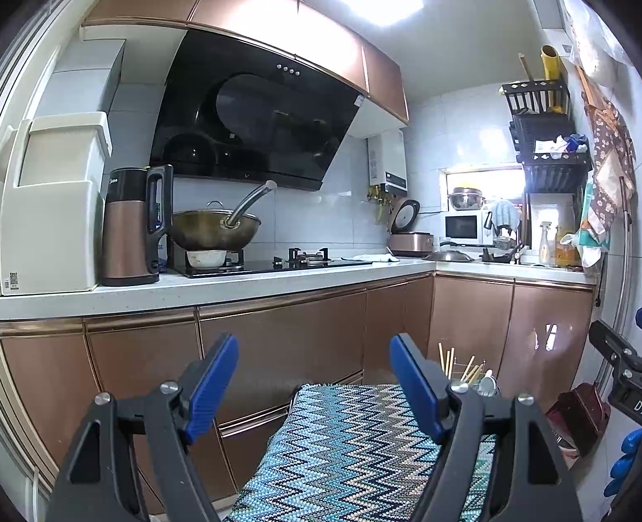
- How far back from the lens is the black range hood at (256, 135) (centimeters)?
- Depth: 88.5 centimeters.
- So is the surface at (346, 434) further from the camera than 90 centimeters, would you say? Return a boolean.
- false
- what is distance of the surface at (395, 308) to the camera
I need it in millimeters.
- The camera is 1015 millimeters from the surface at (395, 308).
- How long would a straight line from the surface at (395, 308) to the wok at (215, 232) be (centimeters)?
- 75.4 centimeters
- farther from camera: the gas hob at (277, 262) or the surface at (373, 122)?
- The surface at (373, 122) is more distant.
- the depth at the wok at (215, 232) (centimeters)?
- Its depth is about 68.0 centimeters.
